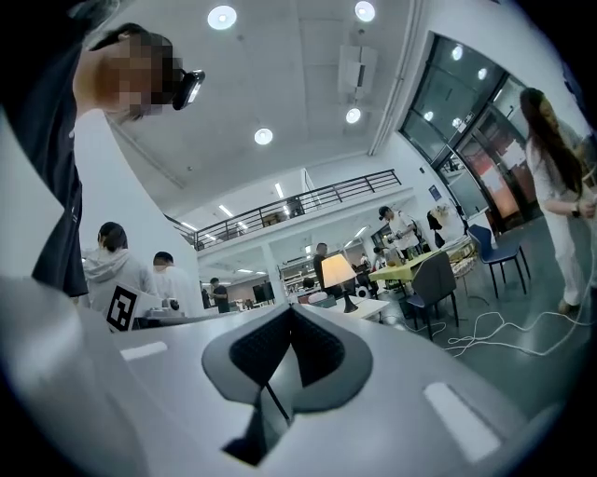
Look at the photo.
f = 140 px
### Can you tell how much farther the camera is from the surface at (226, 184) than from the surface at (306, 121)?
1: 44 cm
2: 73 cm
2

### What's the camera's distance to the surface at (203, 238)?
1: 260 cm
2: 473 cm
2

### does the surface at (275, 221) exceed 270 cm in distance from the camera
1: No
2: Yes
2

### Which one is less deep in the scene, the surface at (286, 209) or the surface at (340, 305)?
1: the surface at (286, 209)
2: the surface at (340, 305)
2

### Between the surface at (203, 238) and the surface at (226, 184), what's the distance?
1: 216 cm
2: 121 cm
1

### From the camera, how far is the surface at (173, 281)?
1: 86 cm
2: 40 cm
1

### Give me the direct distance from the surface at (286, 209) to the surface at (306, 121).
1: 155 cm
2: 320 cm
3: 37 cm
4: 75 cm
2

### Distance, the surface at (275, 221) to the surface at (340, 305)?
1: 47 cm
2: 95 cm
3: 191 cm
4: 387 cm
4

